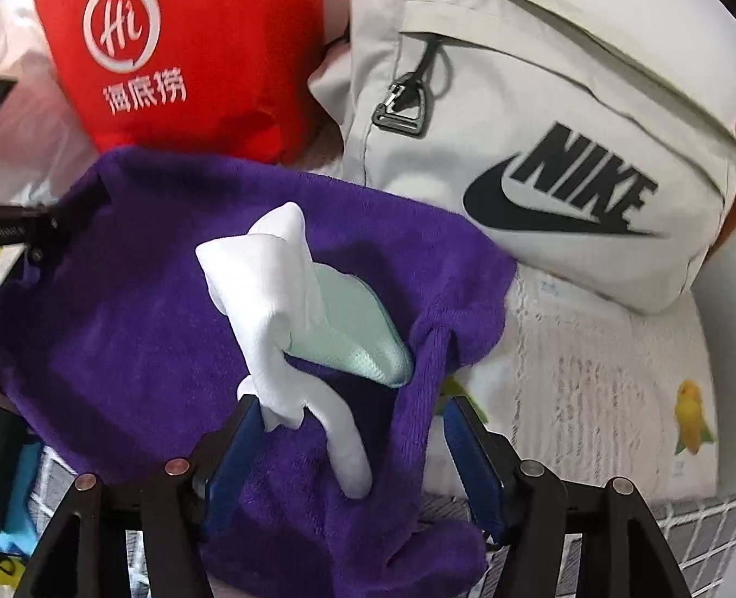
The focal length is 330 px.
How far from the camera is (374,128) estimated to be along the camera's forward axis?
180 mm

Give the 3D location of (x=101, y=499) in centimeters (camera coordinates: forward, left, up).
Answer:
(5.0, 6.4, -4.8)

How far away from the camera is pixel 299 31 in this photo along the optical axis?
182mm

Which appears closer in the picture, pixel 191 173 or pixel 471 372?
pixel 471 372

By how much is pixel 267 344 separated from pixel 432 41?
17.7cm

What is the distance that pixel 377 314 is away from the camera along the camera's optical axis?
162mm

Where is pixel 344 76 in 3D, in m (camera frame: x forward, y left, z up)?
(0.189, 0.014, 0.150)

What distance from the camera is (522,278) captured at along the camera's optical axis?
0.678 ft

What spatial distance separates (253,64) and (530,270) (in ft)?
0.749

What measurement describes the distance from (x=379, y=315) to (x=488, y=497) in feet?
0.343

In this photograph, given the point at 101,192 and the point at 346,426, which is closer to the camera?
the point at 346,426

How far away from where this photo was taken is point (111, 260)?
19.7 centimetres

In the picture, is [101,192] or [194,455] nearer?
[194,455]

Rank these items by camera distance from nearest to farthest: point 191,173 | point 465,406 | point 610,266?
point 465,406
point 610,266
point 191,173

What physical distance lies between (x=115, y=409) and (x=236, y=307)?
0.126 m

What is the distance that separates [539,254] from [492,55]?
12.3 centimetres

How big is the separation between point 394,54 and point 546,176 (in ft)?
0.368

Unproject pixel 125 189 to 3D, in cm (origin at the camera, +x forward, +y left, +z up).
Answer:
(23.0, 21.6, 10.2)

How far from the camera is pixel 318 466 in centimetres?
13.7

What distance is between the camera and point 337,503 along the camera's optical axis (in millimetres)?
127

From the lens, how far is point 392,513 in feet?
0.363

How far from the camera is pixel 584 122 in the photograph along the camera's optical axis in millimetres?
135

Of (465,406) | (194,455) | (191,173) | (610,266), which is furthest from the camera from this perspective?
(191,173)
